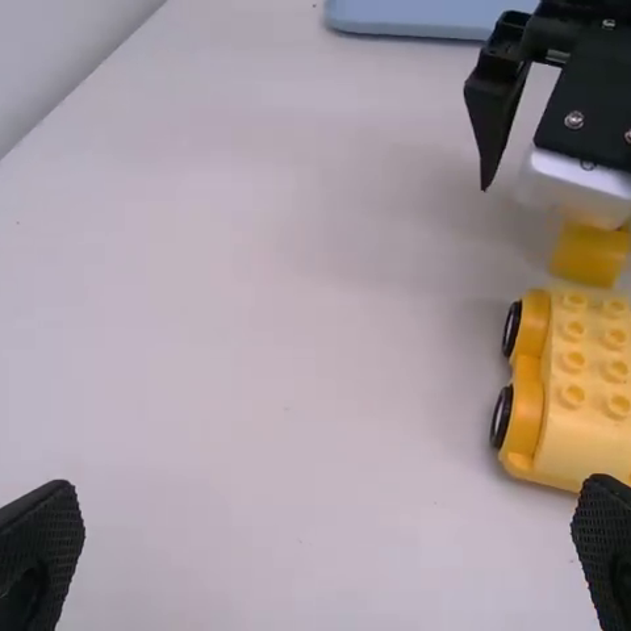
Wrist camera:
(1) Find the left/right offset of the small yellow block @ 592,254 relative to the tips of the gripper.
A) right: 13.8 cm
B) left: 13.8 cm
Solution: A
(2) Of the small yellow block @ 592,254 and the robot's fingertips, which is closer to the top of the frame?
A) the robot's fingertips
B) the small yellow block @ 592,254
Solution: B
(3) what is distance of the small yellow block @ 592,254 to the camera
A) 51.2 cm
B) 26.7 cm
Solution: B
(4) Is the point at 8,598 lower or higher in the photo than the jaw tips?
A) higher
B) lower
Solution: B
